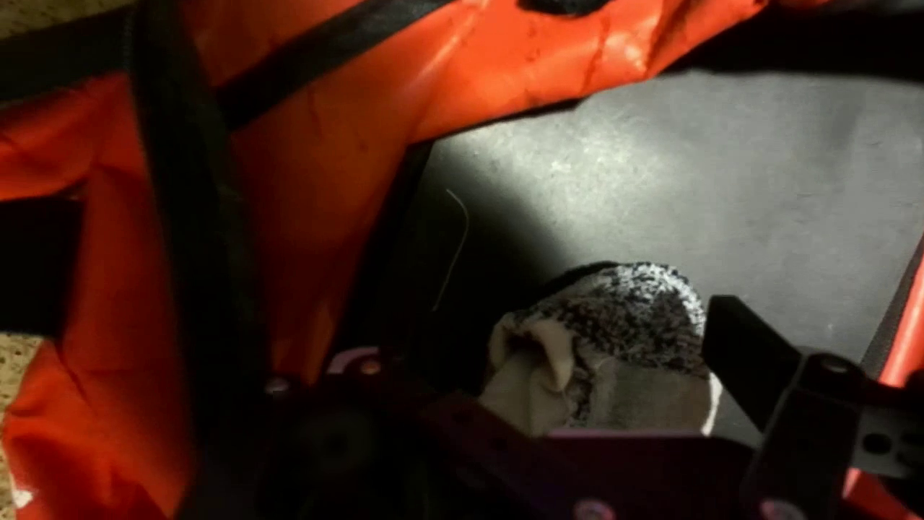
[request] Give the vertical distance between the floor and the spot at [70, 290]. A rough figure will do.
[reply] Its height is 3 inches.
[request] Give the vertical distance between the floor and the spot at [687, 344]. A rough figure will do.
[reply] Its height is 2 inches.
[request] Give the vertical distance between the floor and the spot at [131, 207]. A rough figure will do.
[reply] Its height is 3 inches.
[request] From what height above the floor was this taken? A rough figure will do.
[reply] It's 8 inches up.
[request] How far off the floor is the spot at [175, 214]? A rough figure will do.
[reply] Its height is 3 inches.
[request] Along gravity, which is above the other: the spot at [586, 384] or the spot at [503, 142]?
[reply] It's the spot at [586, 384].
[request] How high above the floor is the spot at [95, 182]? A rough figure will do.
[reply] Its height is 3 inches.
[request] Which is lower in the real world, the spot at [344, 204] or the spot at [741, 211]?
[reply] The spot at [741, 211] is lower.
